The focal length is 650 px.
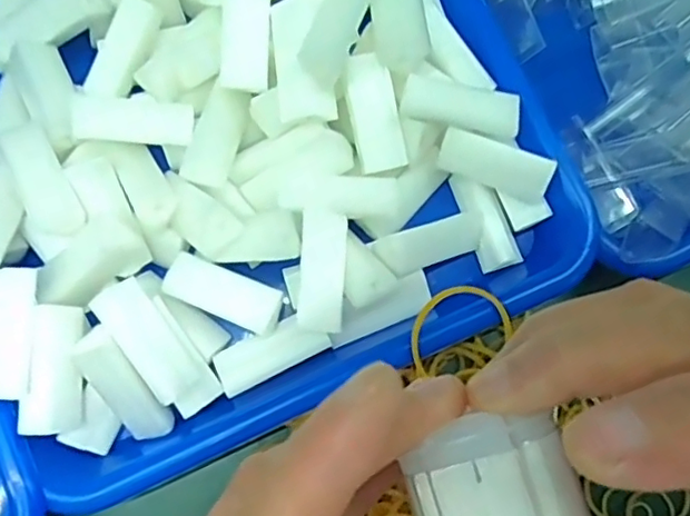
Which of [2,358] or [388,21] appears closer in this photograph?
[2,358]

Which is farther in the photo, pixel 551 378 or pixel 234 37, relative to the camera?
pixel 234 37

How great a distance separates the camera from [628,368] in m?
0.13

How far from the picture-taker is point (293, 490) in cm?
10.7

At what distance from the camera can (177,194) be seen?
253 mm

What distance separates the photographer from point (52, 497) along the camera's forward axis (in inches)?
9.13

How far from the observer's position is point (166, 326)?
0.24 metres

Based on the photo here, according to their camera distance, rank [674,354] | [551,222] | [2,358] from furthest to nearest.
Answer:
[551,222] > [2,358] > [674,354]

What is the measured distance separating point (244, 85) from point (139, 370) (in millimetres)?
117

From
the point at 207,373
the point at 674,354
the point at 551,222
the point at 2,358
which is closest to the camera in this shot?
the point at 674,354

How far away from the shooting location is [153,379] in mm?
233

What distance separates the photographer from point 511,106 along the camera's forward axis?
0.840 feet

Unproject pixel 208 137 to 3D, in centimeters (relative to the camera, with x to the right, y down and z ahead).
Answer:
(-5.4, -4.8, 25.9)

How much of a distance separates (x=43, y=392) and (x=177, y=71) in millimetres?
132

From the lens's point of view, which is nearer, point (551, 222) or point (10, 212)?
point (10, 212)

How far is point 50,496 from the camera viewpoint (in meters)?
0.23

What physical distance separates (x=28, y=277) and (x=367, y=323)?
0.13m

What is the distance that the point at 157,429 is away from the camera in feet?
0.80

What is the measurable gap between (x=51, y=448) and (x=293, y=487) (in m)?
0.17

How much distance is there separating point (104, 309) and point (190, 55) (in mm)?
105

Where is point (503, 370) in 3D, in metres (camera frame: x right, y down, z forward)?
(0.034, 0.024, 0.139)

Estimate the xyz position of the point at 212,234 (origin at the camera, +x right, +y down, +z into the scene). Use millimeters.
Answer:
(-50, -9, 242)
